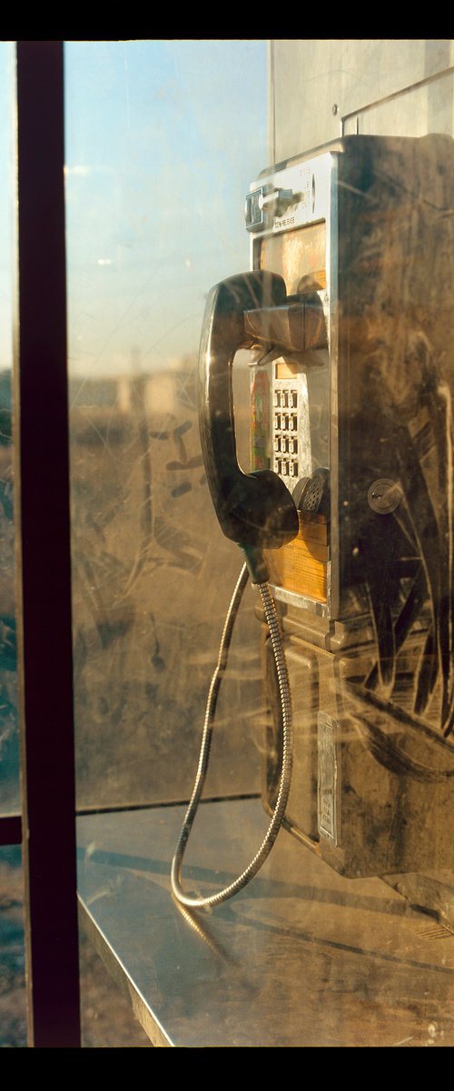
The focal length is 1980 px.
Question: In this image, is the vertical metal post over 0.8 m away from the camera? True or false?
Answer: true

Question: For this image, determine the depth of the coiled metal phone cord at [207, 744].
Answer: 1.61 m

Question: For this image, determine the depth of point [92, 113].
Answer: 1.52 m

